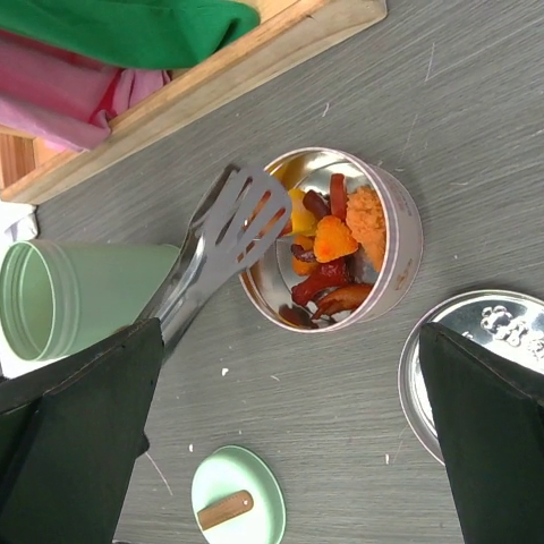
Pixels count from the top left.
If I draw an arrow from the gripper to the tin lid at (511, 323), does it point left or right?
[a] left [b] right
=> b
Someone told to hand over the left one of the tin lid at (511, 323) and the green lid at (231, 469), as seen in this photo, gives the tin lid at (511, 323). Was that wrong?
[a] no [b] yes
=> b
